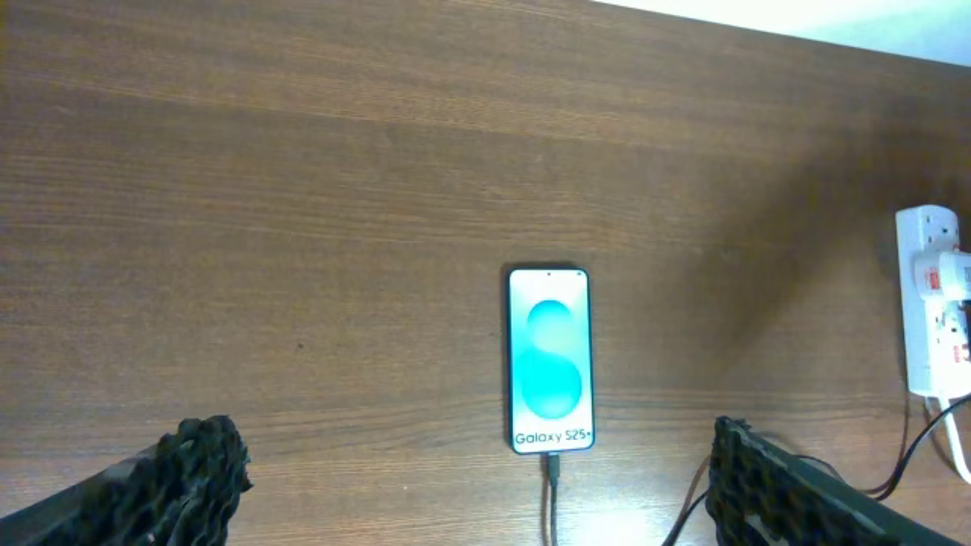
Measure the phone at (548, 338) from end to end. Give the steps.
True span ≈ 15.6 cm
Opposite edges: (547, 269), (552, 451)
Span in pixels = √((552 - 547)² + (451 - 269)²) = 182 px
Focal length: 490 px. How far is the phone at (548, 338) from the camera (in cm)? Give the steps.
Depth = focal length · true span / span in pixels = 490 · 15.6 / 182 = 42.0 cm
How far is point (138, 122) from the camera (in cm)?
37.8
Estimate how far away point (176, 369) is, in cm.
36.5
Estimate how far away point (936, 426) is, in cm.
53.7
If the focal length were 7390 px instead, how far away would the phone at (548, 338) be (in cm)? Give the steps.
Depth = focal length · true span / span in pixels = 7390 · 15.6 / 182 = 633.4 cm
